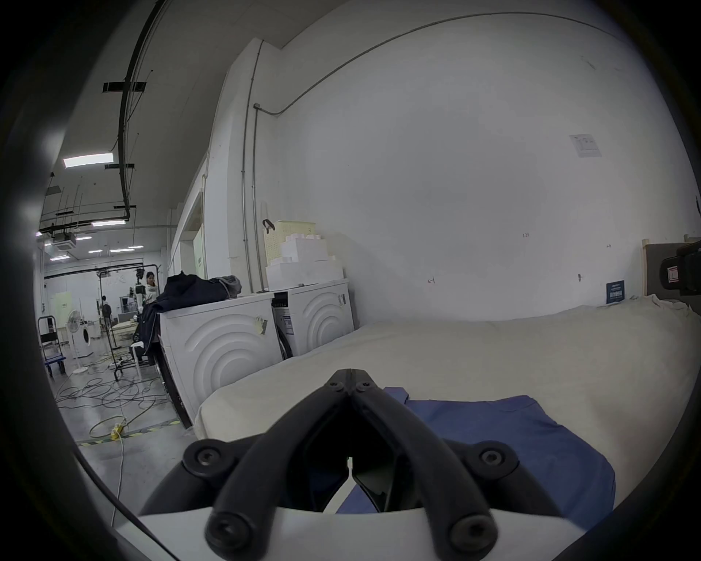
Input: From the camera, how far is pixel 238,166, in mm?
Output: 1761 mm.
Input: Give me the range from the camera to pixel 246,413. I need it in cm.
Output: 48.5 cm.
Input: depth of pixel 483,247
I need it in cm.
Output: 107.3 cm.
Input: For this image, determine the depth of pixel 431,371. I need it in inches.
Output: 24.7 in.
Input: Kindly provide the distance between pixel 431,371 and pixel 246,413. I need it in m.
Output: 0.607 m.
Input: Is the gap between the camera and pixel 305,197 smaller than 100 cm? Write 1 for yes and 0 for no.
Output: 0
